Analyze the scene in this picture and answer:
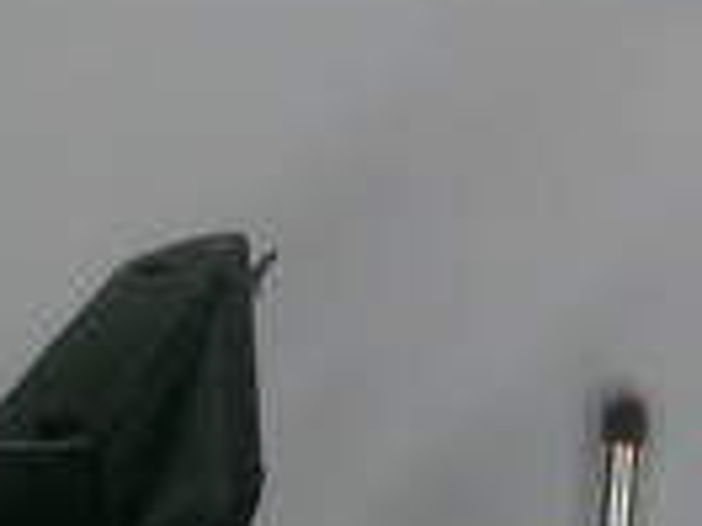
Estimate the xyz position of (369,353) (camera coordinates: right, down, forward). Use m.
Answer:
(0.004, 0.017, 0.214)

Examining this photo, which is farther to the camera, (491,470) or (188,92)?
(188,92)

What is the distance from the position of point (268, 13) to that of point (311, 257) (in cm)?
5.6

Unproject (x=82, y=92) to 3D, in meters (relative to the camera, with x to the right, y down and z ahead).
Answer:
(-0.054, -0.035, 0.242)

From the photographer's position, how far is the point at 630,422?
198 millimetres

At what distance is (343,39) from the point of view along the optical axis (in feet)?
0.782

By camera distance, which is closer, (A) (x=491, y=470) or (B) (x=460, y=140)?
(A) (x=491, y=470)

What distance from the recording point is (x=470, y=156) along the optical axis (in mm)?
225

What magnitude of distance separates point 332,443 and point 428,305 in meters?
0.031

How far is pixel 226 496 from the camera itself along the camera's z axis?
92mm

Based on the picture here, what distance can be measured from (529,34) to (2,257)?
11.3cm

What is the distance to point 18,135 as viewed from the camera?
241 mm

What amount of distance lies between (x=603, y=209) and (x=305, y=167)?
5.9 cm

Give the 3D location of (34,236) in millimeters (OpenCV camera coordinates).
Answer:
(-61, -5, 232)

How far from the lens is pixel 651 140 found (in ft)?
0.725

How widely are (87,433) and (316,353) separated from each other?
0.144m

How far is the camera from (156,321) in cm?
8.7

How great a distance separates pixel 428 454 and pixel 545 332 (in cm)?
3.1

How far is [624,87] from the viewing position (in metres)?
0.226

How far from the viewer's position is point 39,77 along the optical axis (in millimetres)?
245
